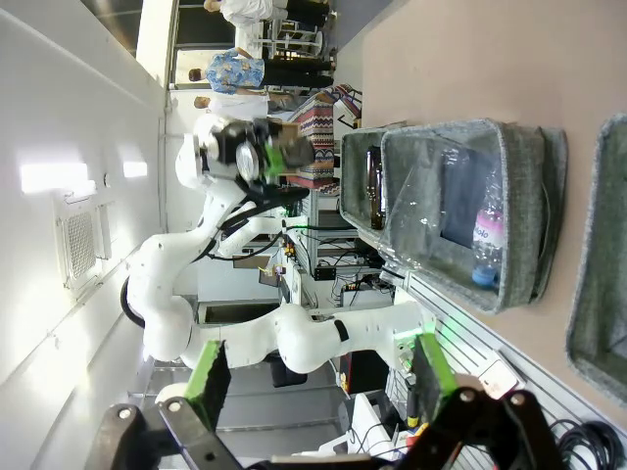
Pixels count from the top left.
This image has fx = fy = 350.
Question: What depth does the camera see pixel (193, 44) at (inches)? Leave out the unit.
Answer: 204.8

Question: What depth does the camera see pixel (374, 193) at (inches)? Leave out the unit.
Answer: 34.6

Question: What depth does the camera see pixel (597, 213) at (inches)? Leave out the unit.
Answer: 8.8

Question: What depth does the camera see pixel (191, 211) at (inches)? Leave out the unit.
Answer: 223.7

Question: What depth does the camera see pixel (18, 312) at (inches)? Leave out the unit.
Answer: 60.7

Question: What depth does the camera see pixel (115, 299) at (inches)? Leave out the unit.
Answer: 125.1

